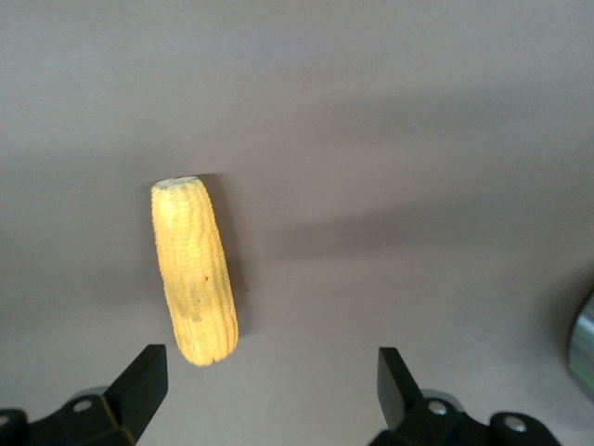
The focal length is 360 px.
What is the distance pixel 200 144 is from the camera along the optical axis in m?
0.267

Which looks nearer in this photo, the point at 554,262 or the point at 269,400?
the point at 554,262

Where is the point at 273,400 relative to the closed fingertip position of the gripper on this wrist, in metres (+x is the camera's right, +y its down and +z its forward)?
(-0.016, 0.123, 0.206)

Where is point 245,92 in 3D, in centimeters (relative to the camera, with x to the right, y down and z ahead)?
(-3.8, -9.4, 25.4)

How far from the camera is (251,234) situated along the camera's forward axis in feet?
0.974

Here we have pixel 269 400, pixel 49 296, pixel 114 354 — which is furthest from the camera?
pixel 269 400

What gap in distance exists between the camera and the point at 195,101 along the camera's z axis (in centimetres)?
25.5

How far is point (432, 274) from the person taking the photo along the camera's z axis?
0.319m

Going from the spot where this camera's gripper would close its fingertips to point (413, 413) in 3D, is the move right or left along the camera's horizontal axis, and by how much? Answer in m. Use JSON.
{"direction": "right", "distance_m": 0.044}

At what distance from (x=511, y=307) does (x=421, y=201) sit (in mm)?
148

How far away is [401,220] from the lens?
29.8 cm

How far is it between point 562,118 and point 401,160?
0.126 m

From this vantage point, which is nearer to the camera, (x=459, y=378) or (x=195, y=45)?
(x=195, y=45)

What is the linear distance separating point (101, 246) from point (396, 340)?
27.9 centimetres

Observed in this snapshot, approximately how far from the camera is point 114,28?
0.235m

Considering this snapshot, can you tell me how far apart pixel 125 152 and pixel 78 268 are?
11.3cm

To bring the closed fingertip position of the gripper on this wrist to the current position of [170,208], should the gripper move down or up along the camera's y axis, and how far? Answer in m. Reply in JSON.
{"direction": "up", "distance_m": 0.071}

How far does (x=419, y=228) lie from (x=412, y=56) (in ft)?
0.436

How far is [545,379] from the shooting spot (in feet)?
1.233

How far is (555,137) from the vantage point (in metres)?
0.277

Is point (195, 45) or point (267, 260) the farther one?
point (267, 260)

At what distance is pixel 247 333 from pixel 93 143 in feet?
0.671

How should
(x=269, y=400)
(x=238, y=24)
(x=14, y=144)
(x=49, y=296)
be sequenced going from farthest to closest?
(x=269, y=400), (x=49, y=296), (x=14, y=144), (x=238, y=24)

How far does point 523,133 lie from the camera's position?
274mm

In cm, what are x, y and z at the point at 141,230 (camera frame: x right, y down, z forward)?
(-12.8, 0.5, 29.1)

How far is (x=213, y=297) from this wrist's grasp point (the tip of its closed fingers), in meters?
0.121

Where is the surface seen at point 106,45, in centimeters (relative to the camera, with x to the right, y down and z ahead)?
(-13.0, -12.0, 23.9)
